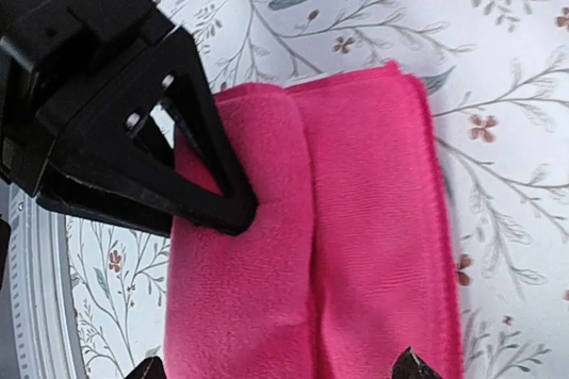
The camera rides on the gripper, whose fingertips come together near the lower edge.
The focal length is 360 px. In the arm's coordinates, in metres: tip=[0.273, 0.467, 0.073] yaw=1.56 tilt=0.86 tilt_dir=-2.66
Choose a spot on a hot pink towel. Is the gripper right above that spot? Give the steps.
Hot pink towel: pixel (292, 314)
Where the gripper would land: (338, 349)
Offset right in the image ≈ -0.013 m
Offset up in the image ≈ 0.016 m
Image right, in the arm's axes = (cos(yaw), sin(yaw)) = (cos(1.56), sin(1.56)) = (0.011, 1.000)
Image up, in the arm's axes = (-sin(yaw), cos(yaw)) = (-1.000, 0.011)
Move = offset right · image right + offset up · image up = -0.013 · (0.011, 1.000) + 0.016 · (-1.000, 0.011) = (-0.016, -0.013) m
New position = tip + move = (0.273, 0.467) + (-0.016, -0.013) = (0.257, 0.454) m
Length of the move = √((-0.016)² + (-0.013)²) = 0.021 m
Lined up (within 0.02 m)? 0.021 ≥ 0.02, so no
